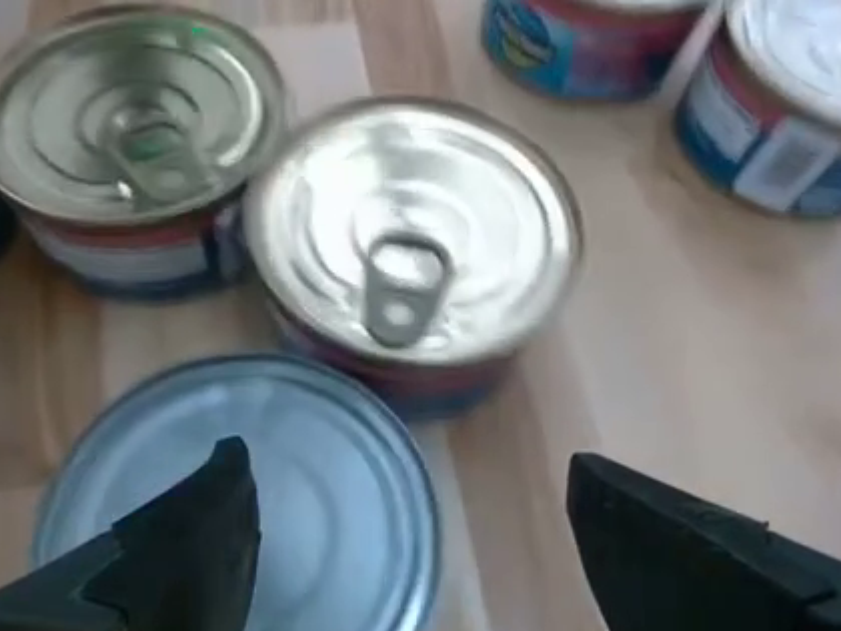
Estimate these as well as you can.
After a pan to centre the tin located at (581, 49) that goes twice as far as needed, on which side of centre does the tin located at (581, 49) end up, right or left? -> left
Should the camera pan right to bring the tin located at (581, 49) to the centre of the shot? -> yes
